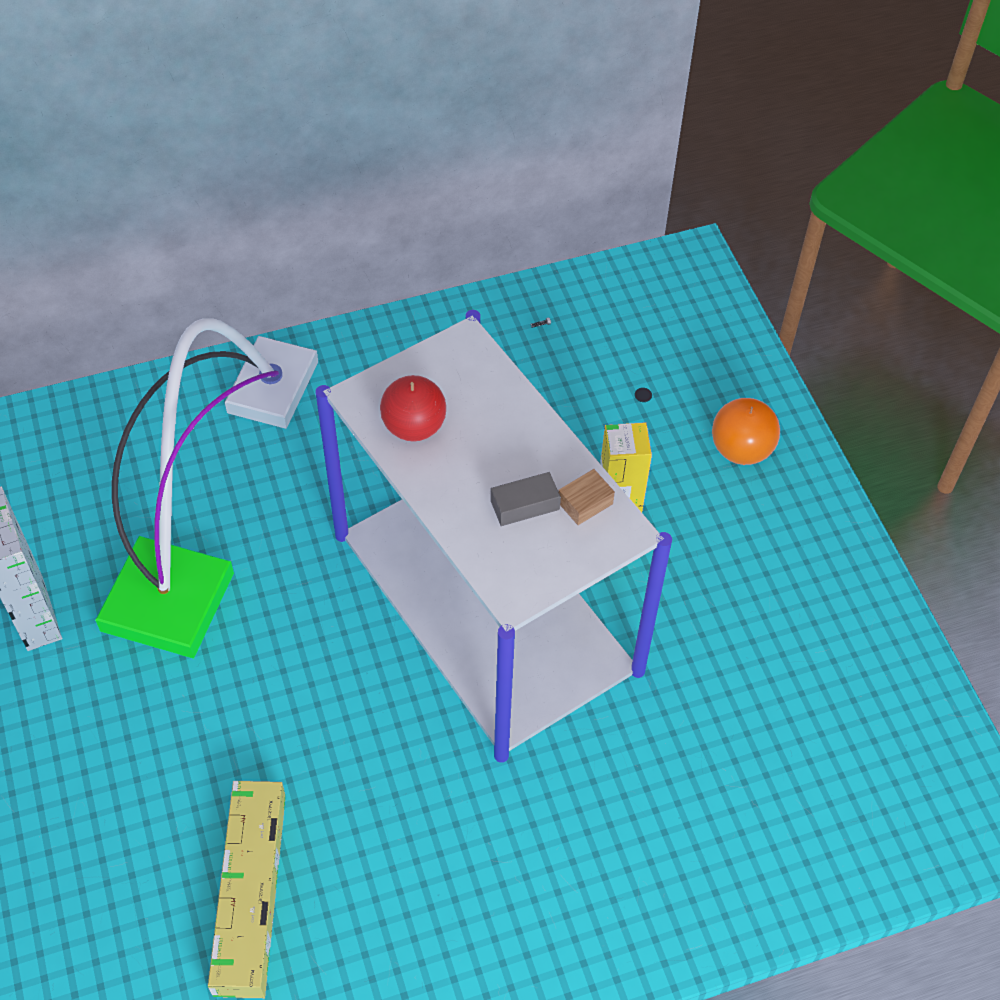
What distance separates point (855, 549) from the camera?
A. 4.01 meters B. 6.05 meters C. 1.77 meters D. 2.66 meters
C

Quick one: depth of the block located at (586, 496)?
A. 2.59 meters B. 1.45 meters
B

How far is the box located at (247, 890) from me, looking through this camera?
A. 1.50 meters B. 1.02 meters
A

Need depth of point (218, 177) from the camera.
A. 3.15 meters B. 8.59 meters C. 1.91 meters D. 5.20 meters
C

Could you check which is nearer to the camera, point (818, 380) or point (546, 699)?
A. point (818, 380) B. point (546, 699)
B

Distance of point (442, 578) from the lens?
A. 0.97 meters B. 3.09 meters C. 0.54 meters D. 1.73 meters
D

